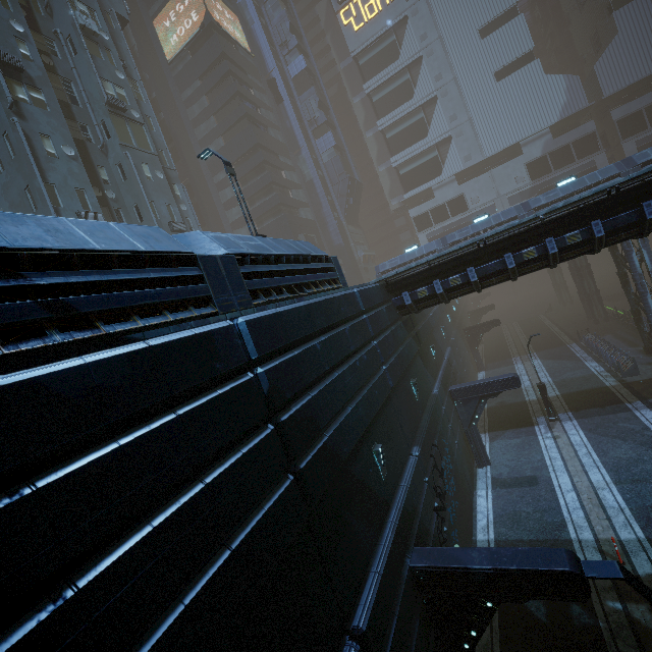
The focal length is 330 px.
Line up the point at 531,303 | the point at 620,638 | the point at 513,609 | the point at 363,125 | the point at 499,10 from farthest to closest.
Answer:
the point at 531,303
the point at 363,125
the point at 499,10
the point at 513,609
the point at 620,638

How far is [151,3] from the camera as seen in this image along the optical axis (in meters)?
44.1

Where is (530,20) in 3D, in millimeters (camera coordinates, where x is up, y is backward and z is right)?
(58087, -62062, 38886)

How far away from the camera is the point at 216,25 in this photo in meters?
41.6

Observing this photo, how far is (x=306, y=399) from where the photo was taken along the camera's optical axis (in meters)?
6.61

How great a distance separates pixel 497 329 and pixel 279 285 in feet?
168

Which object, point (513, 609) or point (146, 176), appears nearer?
point (513, 609)

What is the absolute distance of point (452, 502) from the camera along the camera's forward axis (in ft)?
41.9

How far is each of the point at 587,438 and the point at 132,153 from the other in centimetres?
3365

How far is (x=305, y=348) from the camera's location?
7137 millimetres

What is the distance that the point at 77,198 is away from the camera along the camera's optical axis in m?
18.5

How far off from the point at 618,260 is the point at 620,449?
583 inches

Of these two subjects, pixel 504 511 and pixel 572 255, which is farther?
pixel 504 511

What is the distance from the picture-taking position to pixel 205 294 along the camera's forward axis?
575cm

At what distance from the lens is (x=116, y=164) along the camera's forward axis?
22.5m

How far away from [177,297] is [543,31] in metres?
87.5

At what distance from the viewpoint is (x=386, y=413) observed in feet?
34.3

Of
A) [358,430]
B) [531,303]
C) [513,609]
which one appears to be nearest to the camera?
[358,430]

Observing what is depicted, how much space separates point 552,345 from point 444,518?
101ft

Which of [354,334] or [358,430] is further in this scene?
[354,334]

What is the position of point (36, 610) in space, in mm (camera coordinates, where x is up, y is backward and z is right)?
(-2298, -2631, -2339)

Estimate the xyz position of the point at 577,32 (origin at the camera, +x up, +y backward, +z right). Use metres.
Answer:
(42.04, -46.62, 35.92)

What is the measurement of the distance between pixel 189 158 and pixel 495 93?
41.9 meters
